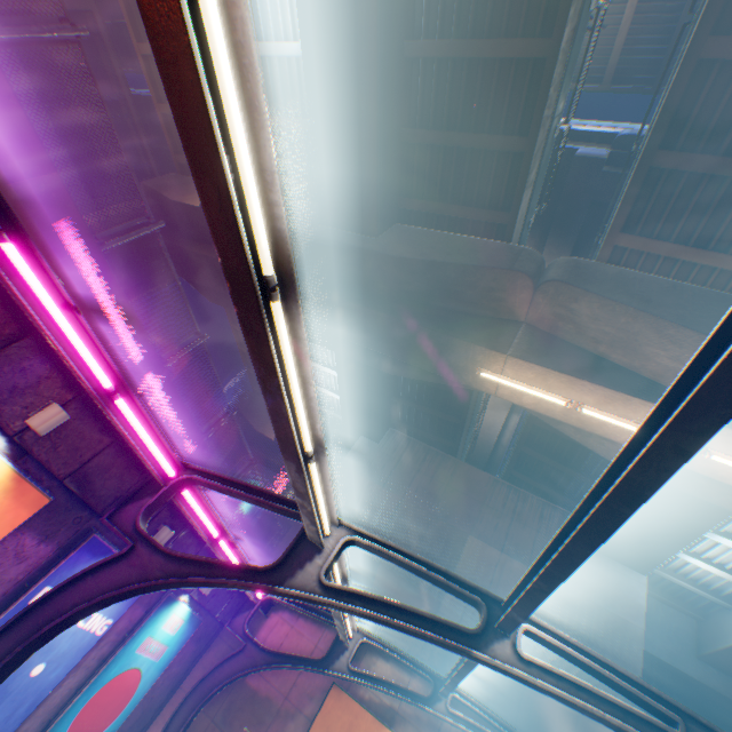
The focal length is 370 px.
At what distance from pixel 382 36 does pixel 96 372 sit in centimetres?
876

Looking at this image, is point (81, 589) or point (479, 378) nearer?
point (81, 589)

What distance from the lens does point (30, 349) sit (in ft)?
16.5

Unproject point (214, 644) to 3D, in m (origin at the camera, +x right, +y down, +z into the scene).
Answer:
(-5.00, 9.20, 12.09)

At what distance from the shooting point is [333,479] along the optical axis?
53.7 ft

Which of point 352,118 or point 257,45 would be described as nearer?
point 352,118

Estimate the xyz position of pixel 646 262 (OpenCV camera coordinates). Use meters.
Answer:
(7.01, -2.58, 9.13)

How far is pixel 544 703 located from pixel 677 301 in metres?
11.9

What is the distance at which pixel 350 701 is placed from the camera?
10.3 meters

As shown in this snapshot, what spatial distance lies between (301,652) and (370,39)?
1694cm

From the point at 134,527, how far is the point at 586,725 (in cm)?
1343

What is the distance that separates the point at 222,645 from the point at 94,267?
41.4ft

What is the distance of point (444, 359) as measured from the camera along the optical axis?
1022 centimetres

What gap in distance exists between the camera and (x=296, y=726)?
1062 centimetres

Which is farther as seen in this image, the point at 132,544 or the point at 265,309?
the point at 132,544

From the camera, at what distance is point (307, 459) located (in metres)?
4.54

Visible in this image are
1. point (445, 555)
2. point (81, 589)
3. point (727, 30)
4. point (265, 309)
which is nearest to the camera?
point (265, 309)

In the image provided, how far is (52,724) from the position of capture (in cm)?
749

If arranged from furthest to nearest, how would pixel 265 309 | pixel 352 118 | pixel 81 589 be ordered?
pixel 352 118 → pixel 81 589 → pixel 265 309

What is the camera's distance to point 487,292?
31.9ft

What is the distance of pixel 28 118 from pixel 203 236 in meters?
10.1

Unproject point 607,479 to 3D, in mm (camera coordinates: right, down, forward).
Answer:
(1856, 873, 2809)

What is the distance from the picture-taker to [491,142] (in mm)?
9039
